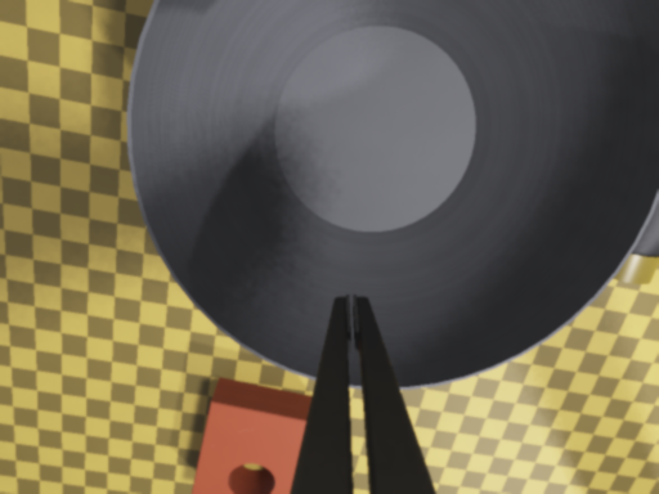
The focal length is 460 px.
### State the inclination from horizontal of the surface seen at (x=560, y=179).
64 degrees

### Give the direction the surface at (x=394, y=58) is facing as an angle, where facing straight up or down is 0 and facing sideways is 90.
0 degrees

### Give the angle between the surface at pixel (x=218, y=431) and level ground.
0 degrees

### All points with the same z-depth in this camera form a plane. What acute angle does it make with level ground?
20 degrees

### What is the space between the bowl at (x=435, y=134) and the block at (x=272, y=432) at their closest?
8.0 cm

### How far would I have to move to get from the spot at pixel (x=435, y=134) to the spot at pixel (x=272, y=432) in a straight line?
17.6 cm

